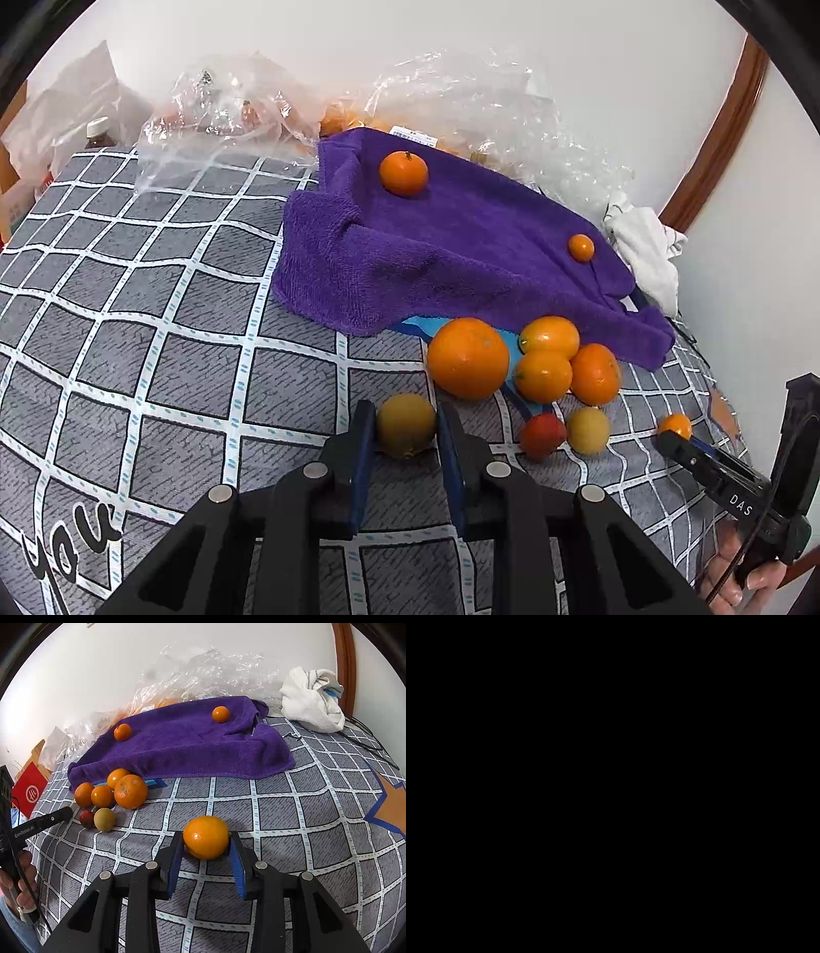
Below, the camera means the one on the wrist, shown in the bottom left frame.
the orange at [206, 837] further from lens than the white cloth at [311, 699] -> No.
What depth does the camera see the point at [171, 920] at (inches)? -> 3.3
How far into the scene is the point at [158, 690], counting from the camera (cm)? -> 37.2
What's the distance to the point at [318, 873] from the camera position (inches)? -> 3.3
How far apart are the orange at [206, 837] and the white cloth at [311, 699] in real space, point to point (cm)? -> 26.5
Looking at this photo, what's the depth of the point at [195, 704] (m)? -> 0.299
